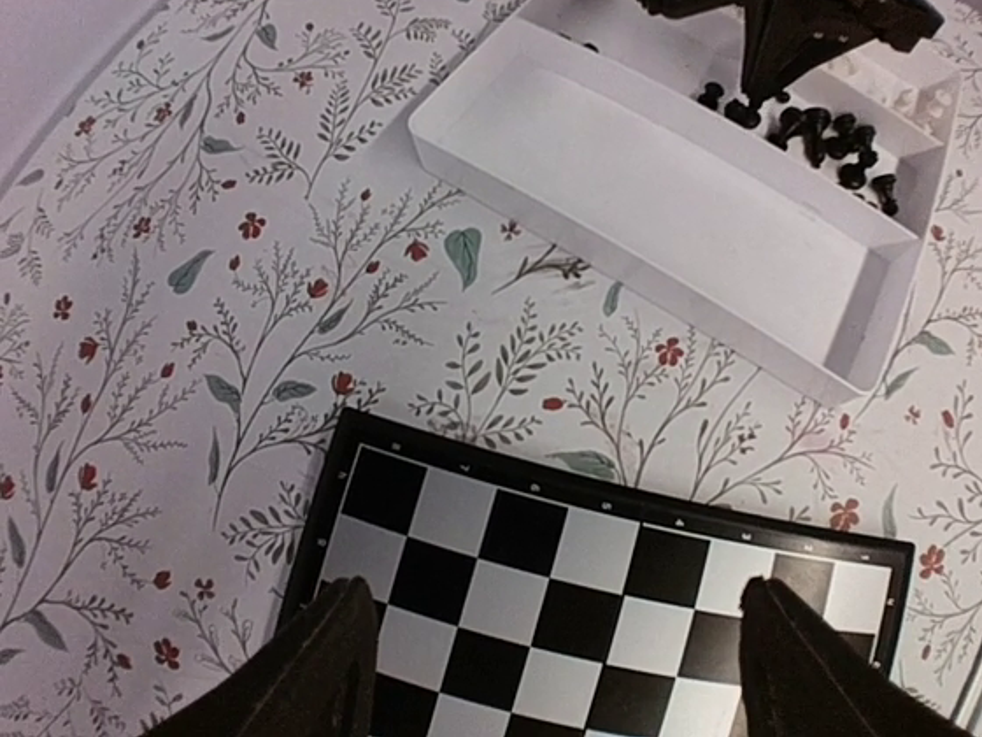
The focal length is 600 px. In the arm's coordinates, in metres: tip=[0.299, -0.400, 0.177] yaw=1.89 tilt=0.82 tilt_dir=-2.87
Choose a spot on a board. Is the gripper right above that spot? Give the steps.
Board: at (555, 602)
Where the gripper would land: (540, 564)
Offset right in the image ≈ 0.006 m
Offset up in the image ≈ -0.017 m
Image right, in the arm's axes = (cos(yaw), sin(yaw)) = (cos(1.89), sin(1.89)) = (-0.314, 0.949)
Image up, in the arm's axes = (-sin(yaw), cos(yaw)) = (-0.949, -0.314)
Move = offset right * image right + offset up * image up = 0.006 * (-0.314, 0.949) + (-0.017) * (-0.949, -0.314) = (0.014, 0.011) m
New position = tip + move = (0.299, -0.400) + (0.014, 0.011) = (0.313, -0.389) m
Length of the move = sqrt(0.014^2 + 0.011^2) = 0.018 m
Lined up (within 0.02 m)? 0.018 < 0.02, so yes
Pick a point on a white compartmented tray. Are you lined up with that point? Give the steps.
White compartmented tray: at (590, 146)
Where the gripper would land: (540, 564)
Offset right in the image ≈ 0.025 m
Offset up in the image ≈ 0.216 m
Image right, in the arm's axes = (cos(yaw), sin(yaw)) = (cos(1.89), sin(1.89)) = (-0.314, 0.949)
Image up, in the arm's axes = (-sin(yaw), cos(yaw)) = (-0.949, -0.314)
Move = offset right * image right + offset up * image up = 0.025 * (-0.314, 0.949) + 0.216 * (-0.949, -0.314) = (-0.213, -0.044) m
New position = tip + move = (0.299, -0.400) + (-0.213, -0.044) = (0.086, -0.444) m
Length of the move = sqrt((-0.213)^2 + (-0.044)^2) = 0.217 m
Lined up (within 0.02 m)? 0.217 >= 0.02, so no
